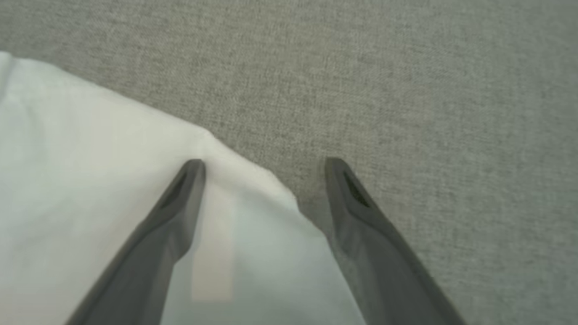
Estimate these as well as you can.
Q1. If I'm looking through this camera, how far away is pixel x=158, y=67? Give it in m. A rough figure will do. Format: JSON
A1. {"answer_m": 0.10}

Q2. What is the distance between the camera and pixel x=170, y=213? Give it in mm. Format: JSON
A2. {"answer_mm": 76}

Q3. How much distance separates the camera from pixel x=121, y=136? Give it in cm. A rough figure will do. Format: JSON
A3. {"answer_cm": 10}

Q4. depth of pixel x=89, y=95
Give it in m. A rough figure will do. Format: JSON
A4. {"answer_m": 0.09}

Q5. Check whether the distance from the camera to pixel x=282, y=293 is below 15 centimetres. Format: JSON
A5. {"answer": true}

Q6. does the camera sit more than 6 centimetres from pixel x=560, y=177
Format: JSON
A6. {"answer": true}

